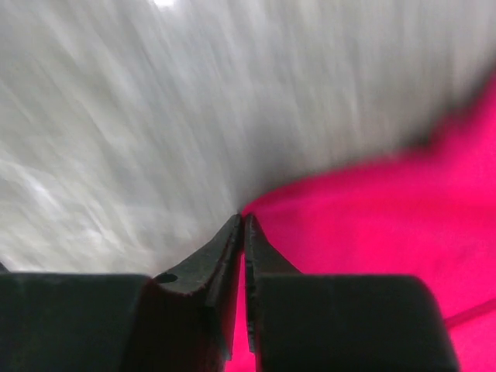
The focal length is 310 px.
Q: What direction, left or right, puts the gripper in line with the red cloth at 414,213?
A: From what I can see, right.
